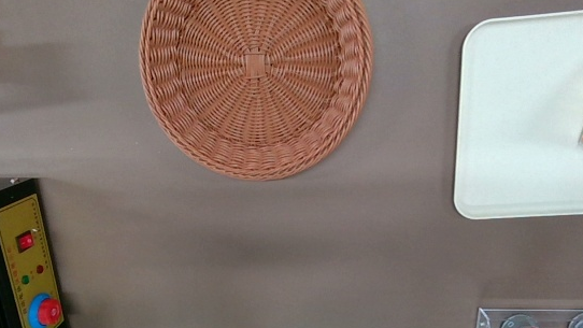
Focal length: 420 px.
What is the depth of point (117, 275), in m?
0.70
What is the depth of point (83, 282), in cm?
70.8
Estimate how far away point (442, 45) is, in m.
0.54
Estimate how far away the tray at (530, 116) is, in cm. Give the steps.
Actual span ~ 26.8 cm
Edges: (535, 15), (535, 216)
Apparent span = 216 - 15 = 201 px
Distance = focal length * actual span / apparent span = 420 * 26.8 / 201 = 56.0 cm
